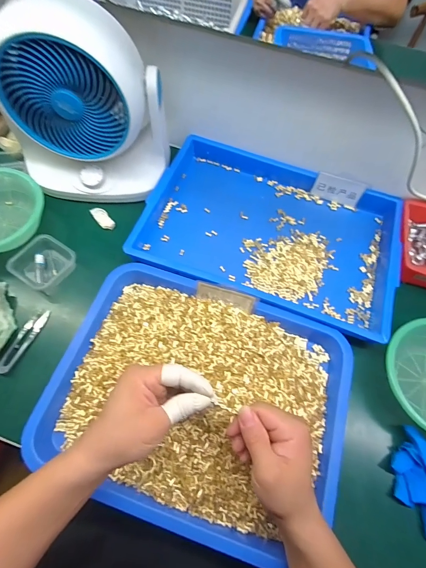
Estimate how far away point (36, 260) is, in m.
0.477
